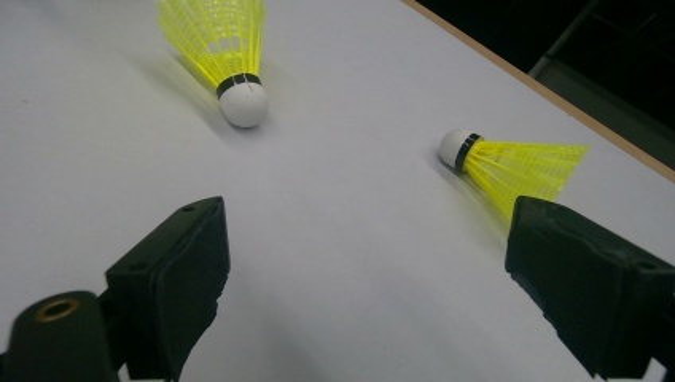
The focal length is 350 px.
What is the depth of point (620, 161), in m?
0.34
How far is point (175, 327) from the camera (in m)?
0.07
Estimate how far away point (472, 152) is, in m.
0.22
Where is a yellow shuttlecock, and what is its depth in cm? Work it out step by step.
Position in the image: (515, 169)
Edge pixels: (505, 215), (514, 142)
Apparent size = √((514 - 505)² + (215 - 142)²) = 74 px
Actual size ≈ 4.5 cm
Distance = focal length × actual size / apparent size = 350 × 4.5 / 74 = 21.3 cm
